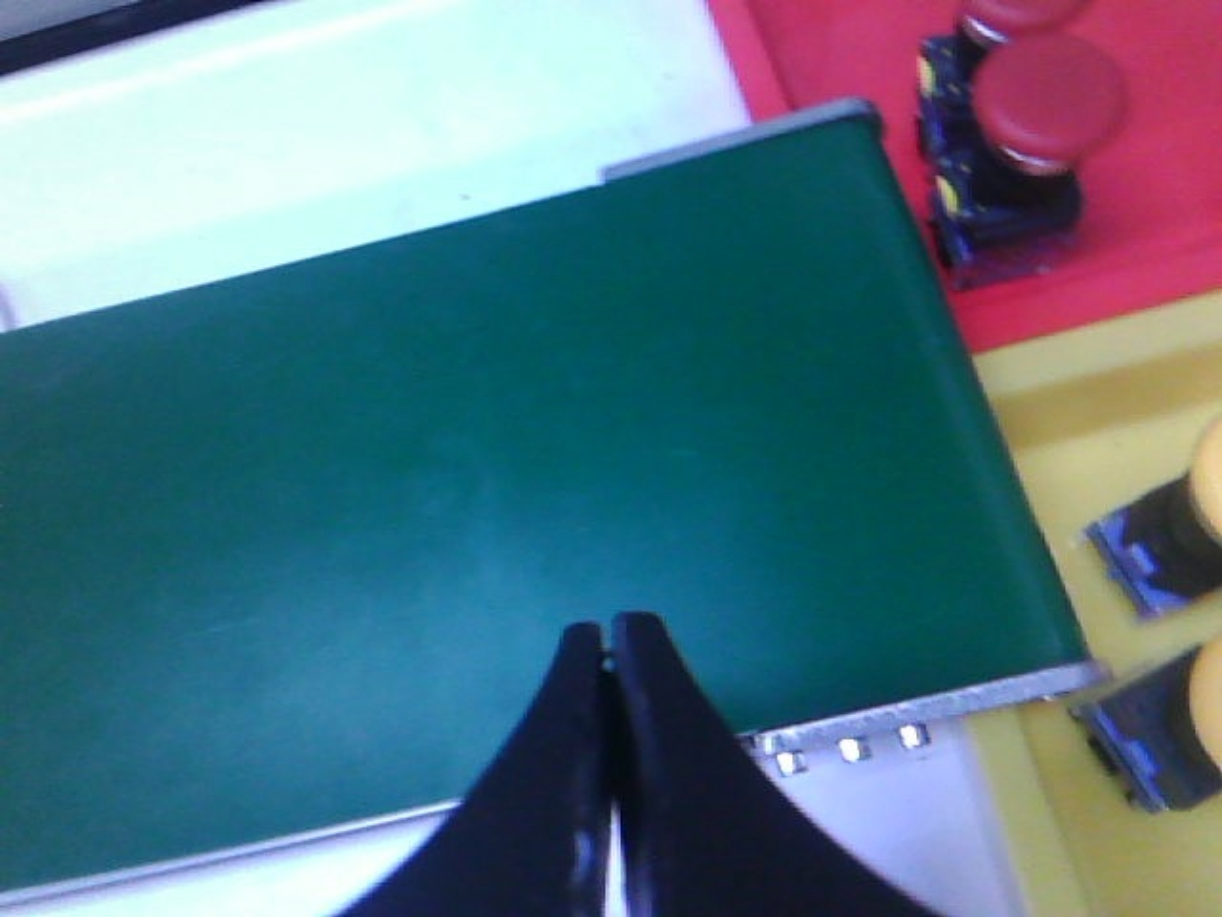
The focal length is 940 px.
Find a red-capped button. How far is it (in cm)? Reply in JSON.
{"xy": [1045, 90], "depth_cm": 25.0}
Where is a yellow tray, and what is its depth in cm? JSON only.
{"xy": [1104, 405], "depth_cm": 28.7}
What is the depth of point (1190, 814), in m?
0.256
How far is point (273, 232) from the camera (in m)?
0.356
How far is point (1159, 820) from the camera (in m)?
0.256
